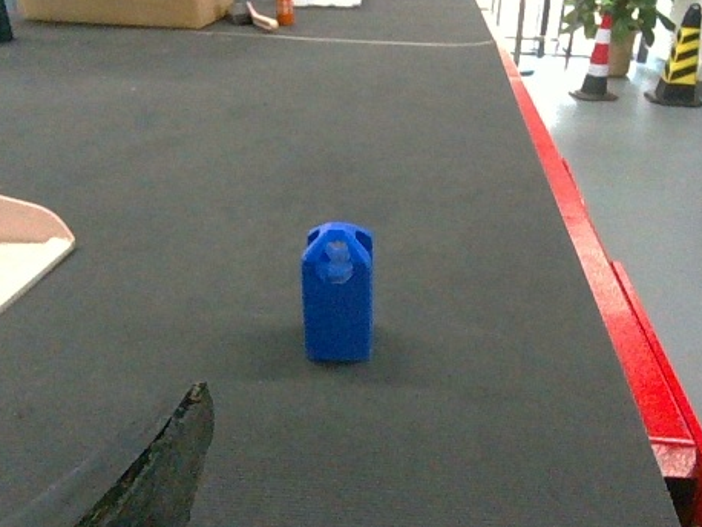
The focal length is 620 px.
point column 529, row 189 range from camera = 708 mm
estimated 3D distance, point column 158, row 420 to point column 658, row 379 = 399 mm
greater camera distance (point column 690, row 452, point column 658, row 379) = Point column 658, row 379
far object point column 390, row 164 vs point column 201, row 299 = Point column 390, row 164
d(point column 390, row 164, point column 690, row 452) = 508 mm
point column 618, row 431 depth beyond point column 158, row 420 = 281 mm
